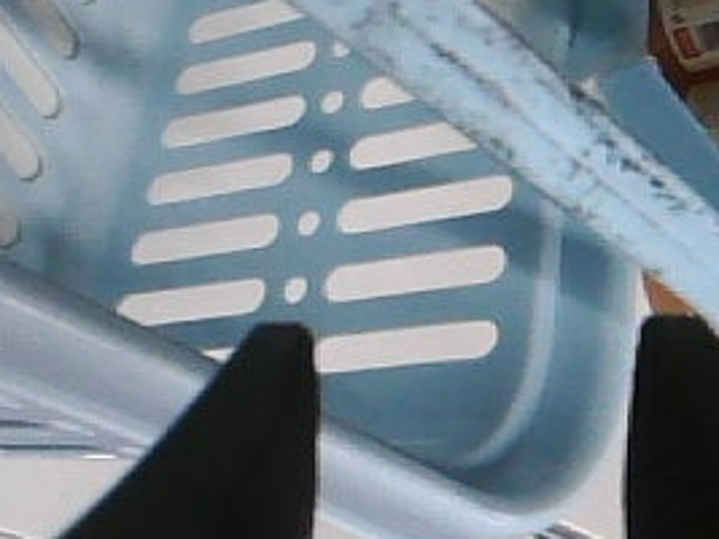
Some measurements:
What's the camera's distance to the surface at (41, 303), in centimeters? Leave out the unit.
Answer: 17.1
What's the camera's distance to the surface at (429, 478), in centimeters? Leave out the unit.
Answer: 21.2
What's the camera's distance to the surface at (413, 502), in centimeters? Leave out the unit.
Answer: 21.1
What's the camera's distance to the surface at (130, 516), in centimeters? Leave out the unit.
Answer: 8.8
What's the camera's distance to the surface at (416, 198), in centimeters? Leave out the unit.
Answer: 29.5
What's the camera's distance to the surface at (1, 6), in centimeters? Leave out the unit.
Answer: 32.7
